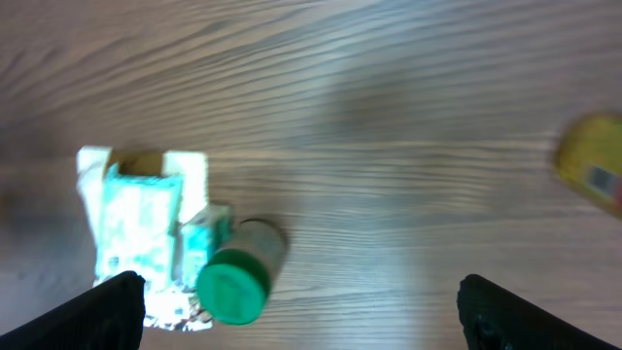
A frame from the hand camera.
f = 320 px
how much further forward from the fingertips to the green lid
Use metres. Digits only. 0.13
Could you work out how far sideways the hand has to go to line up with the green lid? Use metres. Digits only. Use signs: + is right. -0.07
